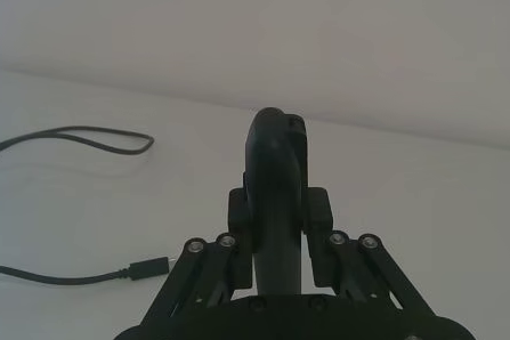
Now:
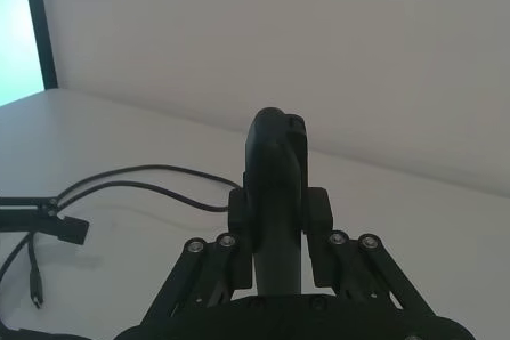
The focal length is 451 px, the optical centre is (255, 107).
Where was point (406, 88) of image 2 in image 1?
[302, 39]
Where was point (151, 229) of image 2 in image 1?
[66, 178]
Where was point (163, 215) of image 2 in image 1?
[78, 165]
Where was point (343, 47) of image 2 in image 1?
[245, 4]
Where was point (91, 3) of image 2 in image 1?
out of view
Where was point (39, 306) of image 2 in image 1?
out of view
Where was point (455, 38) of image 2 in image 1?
out of view
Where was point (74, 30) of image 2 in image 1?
out of view
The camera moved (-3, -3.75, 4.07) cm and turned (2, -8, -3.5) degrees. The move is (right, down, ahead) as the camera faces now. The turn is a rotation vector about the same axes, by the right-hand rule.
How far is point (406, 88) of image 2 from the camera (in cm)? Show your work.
Same point in image 1: (302, 39)
Lens distortion: small
Corrected for the turn = (302, 39) rotated by (-2, 8, 3.5) degrees = (370, 59)
Disparity in x = 370 - 406 = -36 px
Pixels from centre = 370 - 255 = 115 px
Depth = (focal length * move right - pixels from centre * move ahead) / disparity = (451 * (-3) - 115 * 4.07) / (-36) = (-1353 - 468.05) / (-36) = -1821.05 / (-36) = 50.6 cm
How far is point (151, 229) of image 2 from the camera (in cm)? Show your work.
Same point in image 1: (66, 178)
Lens distortion: small
Corrected for the turn = (66, 178) rotated by (-2, 8, 3.5) degrees = (131, 181)
Disparity in y = 181 - 229 = -48 px
Pixels from centre = 181 - 107 = 74 px
Depth = (focal length * move down - pixels from centre * move ahead) / disparity = (451 * (-3.75) - 74 * 4.07) / (-48) = (-1691.25 - 301.18) / (-48) = -1992.43 / (-48) = 41.5 cm
